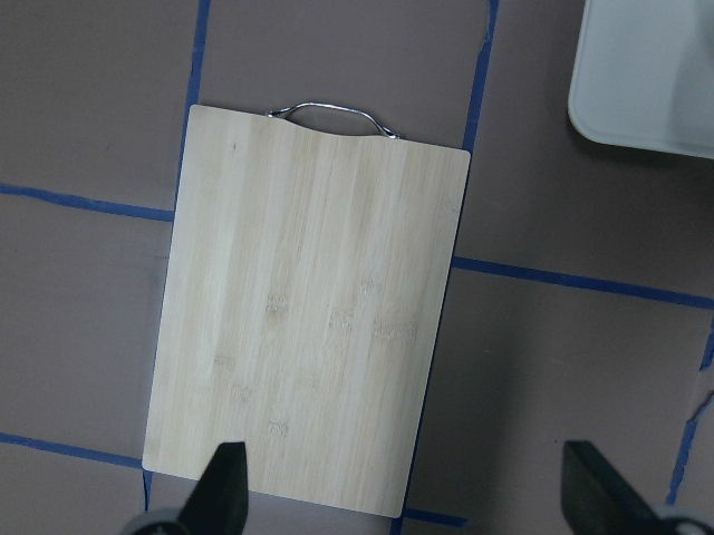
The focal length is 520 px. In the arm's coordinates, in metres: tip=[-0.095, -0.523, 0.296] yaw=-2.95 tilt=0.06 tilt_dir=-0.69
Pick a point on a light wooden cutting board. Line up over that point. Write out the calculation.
Light wooden cutting board: pixel (314, 242)
Going straight down, the gripper lands at: (390, 312)
Error right in the image ≈ -0.066 m
Error up in the image ≈ 0.064 m
Image right, in the arm's axes = (cos(yaw), sin(yaw)) = (cos(-2.95), sin(-2.95)) = (-0.982, -0.190)
Image up, in the arm's axes = (-sin(yaw), cos(yaw)) = (0.190, -0.982)
Move = error right × image right + error up × image up = -0.066 × (-0.982, -0.190) + 0.064 × (0.190, -0.982) = (0.077, -0.050) m
New position = tip + move = (-0.095, -0.523) + (0.077, -0.050) = (-0.018, -0.573) m
Length of the move = √(0.077² + (-0.050)²) = 0.092 m
Lined up to begin with (within 0.02 m)? 0.092 ≥ 0.02, so no
